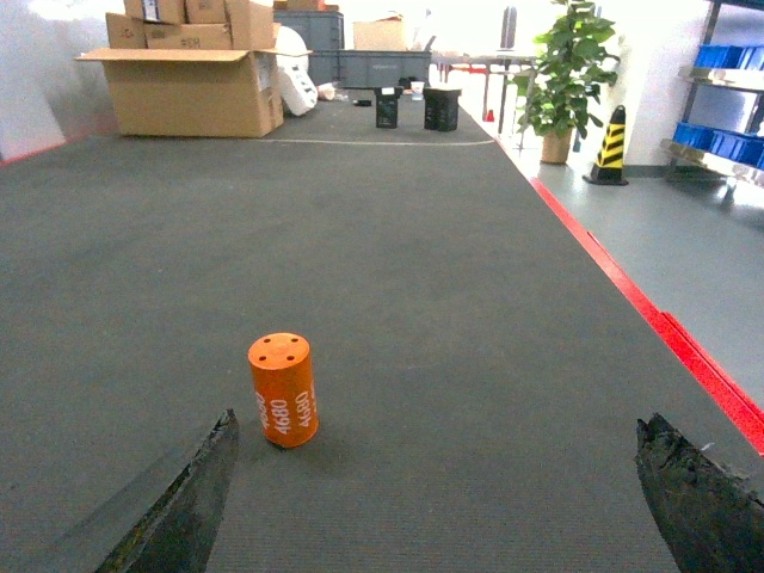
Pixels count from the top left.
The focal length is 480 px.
Would the orange cap make it through a 20mm-wide passage?
Answer:
no
Guess how far the orange cap is from the lens. Answer in mm. Reply in plain English.
Answer:
The depth is 341mm.
Next: overall length of the orange cap. Answer in mm. Reply in plain English.
Answer:
It's 89mm long.
